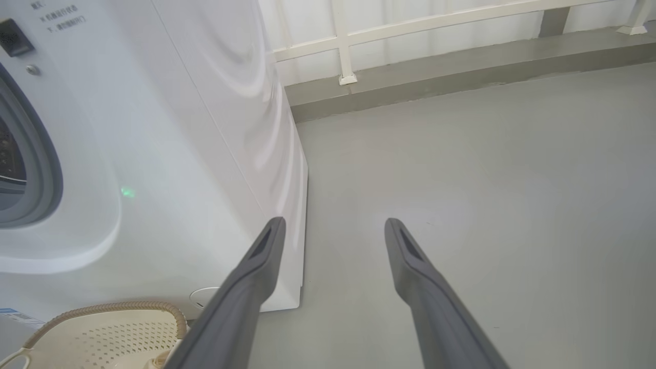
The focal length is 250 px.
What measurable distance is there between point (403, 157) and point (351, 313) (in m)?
0.48

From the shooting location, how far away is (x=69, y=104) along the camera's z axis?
0.20 m

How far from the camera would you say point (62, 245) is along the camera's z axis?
333 mm

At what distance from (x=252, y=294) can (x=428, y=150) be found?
755 mm

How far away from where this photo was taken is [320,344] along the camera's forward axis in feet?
1.35

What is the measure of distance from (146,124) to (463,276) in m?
0.50

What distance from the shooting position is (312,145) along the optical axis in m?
0.89

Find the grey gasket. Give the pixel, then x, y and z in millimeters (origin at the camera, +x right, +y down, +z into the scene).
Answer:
(48, 169), at (-287, -37, 249)

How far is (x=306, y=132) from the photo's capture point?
962 millimetres

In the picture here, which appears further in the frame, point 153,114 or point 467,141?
point 467,141

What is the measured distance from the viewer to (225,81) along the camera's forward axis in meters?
0.29

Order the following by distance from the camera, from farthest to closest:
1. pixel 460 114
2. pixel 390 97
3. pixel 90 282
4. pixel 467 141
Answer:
pixel 390 97, pixel 460 114, pixel 467 141, pixel 90 282

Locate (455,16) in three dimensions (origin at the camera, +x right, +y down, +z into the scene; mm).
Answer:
(485, -704, 907)

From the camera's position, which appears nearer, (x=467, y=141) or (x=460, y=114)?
(x=467, y=141)

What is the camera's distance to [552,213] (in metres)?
0.49

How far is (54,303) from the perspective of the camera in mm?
410

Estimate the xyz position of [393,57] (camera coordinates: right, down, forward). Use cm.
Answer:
(29.5, -64.6, 108.4)

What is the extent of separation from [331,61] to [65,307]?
111.7cm
